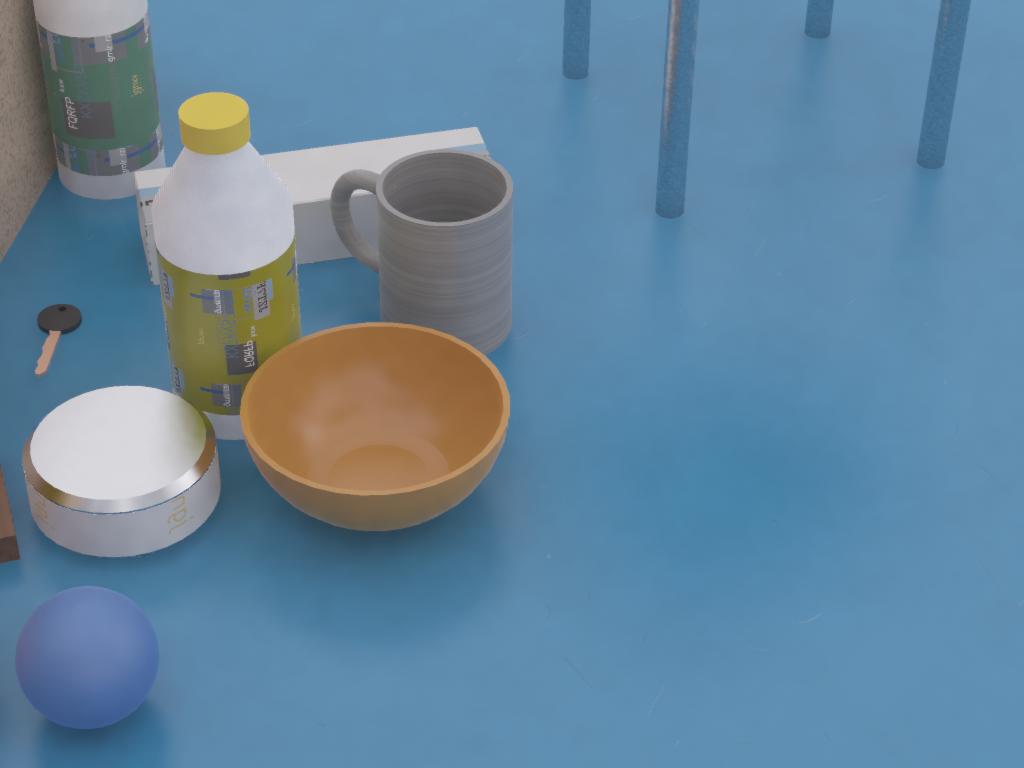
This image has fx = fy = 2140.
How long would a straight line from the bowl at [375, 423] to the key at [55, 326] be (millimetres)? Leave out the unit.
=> 180
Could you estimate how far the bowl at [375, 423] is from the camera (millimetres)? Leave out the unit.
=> 999
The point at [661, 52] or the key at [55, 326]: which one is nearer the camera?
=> key at [55, 326]
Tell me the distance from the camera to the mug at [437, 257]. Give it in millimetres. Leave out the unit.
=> 1005
